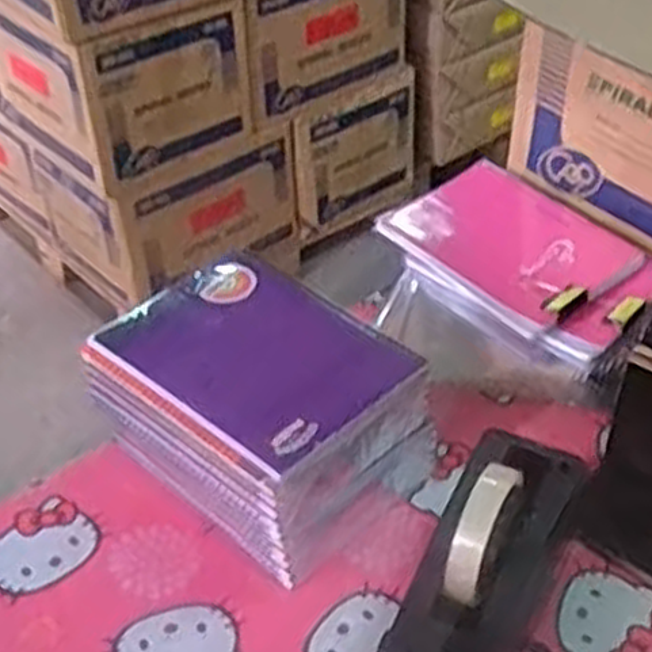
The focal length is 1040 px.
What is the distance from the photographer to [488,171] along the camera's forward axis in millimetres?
1133

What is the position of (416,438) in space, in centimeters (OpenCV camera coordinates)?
(6.9, 8.5, 78.4)

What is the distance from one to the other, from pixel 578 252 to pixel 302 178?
1437 millimetres

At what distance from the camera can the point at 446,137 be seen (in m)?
2.684

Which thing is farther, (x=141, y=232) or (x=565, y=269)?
(x=141, y=232)

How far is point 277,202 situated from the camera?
7.940ft

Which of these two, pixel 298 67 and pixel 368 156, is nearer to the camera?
pixel 298 67

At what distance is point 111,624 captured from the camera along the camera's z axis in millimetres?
721

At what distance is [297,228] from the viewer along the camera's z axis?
2490 millimetres

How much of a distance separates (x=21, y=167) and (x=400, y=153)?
36.75 inches

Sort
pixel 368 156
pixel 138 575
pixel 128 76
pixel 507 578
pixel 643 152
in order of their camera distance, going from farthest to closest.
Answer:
pixel 368 156, pixel 128 76, pixel 643 152, pixel 138 575, pixel 507 578

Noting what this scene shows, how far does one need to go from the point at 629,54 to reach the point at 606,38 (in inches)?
1.04

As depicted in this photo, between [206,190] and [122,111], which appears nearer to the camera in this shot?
[122,111]

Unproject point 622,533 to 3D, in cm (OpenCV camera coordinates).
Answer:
(22.3, 15.5, 76.1)

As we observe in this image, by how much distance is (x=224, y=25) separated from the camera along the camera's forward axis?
81.50 inches

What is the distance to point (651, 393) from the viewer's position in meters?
0.747

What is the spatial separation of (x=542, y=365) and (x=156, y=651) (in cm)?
42.0

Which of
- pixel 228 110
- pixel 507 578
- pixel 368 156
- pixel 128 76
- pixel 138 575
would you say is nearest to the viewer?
pixel 507 578

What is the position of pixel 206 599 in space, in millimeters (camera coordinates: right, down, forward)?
(-85, 194, 737)

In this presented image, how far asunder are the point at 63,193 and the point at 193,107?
0.435 m

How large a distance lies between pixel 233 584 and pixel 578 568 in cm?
24.9

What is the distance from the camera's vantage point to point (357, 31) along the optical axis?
2.337m

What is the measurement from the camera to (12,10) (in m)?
2.132
